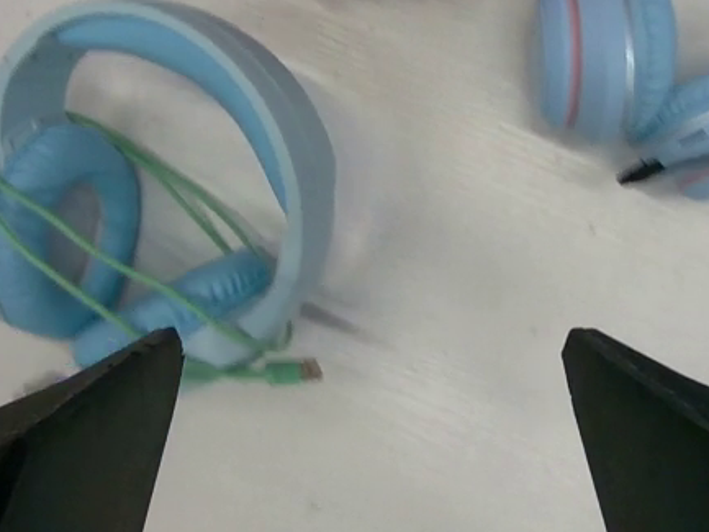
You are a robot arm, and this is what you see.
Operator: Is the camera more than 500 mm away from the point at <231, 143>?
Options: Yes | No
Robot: No
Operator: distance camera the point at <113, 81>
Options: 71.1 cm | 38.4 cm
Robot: 38.4 cm
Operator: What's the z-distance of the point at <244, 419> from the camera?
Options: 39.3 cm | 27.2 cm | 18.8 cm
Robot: 39.3 cm
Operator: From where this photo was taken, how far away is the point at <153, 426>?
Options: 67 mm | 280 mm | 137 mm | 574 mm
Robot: 137 mm
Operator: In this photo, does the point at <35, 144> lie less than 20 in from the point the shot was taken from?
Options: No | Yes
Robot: Yes
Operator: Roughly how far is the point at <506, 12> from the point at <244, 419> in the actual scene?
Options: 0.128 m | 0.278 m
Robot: 0.278 m
